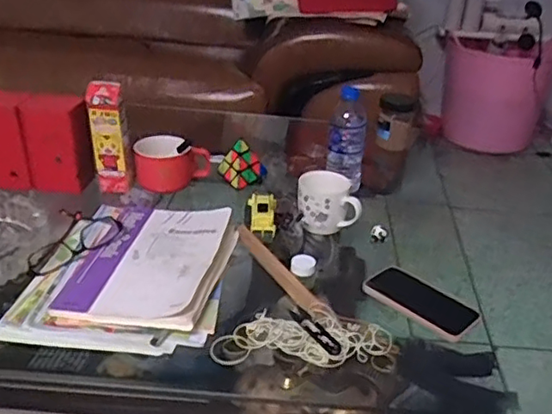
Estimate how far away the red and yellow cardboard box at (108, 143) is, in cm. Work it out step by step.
Endpoints: (101, 79), (117, 193)
True span ≈ 19.9 cm
Apparent span = √((117 − 101)² + (193 − 79)²) = 115 px
Focal length ≈ 580 px
Distance = focal length × true span ÷ apparent span = 580 × 19.9 ÷ 115 = 100.4 cm
